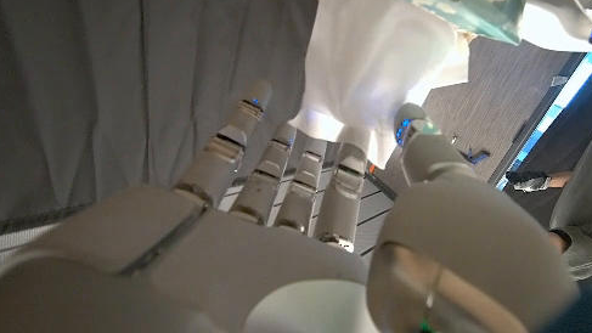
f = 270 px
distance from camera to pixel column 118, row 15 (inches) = 20
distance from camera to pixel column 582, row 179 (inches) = 36
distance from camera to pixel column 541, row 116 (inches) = 52
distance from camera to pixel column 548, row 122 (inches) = 51
